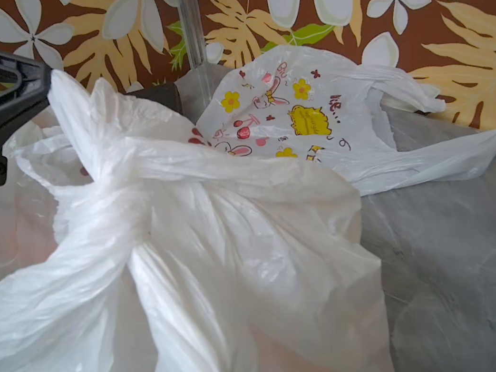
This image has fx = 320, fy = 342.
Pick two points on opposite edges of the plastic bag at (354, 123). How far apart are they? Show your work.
Physical size ~ 44.1 cm
Opposite edges: (220, 82), (487, 165)
Apparent size = sqrt((487 - 220)**2 + (165 - 82)**2) = 280 px
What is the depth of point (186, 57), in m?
0.869
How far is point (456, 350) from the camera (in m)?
0.306
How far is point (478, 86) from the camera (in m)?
0.501
